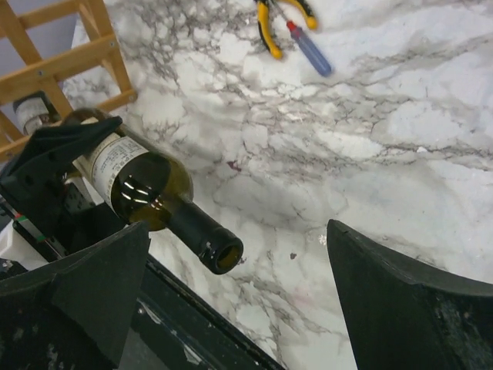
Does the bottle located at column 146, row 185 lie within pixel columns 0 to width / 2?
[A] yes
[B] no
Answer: A
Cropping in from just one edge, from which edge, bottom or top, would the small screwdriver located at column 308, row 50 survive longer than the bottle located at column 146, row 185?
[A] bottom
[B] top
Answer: A
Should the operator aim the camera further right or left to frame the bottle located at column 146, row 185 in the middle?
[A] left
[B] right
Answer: A
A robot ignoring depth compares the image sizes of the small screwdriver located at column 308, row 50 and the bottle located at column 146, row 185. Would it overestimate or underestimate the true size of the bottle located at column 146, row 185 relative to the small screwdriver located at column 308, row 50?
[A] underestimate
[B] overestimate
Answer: B
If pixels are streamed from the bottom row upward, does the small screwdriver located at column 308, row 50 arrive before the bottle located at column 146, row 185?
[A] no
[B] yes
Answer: A
